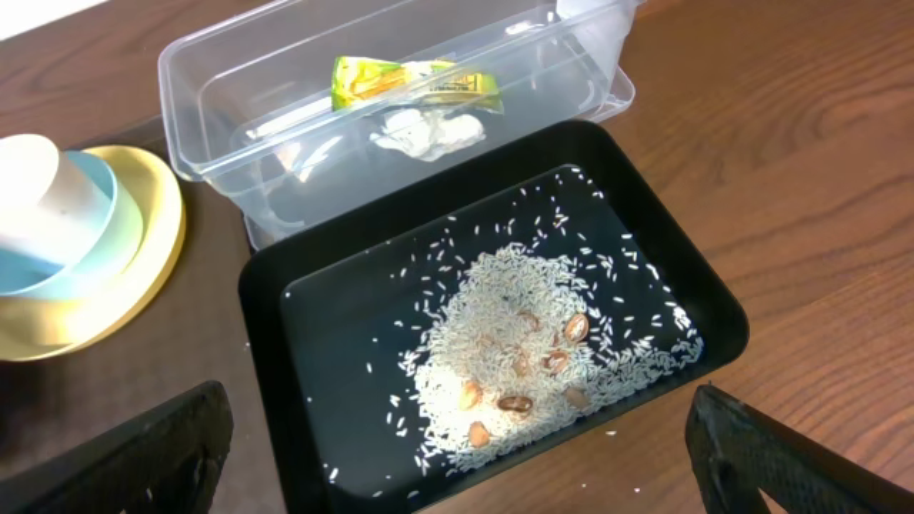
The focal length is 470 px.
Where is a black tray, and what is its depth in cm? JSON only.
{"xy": [324, 291], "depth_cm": 33.0}
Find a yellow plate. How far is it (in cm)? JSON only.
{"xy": [49, 329], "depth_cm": 33.8}
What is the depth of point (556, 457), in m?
0.267
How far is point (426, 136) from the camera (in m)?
0.335
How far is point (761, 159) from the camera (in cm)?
33.4
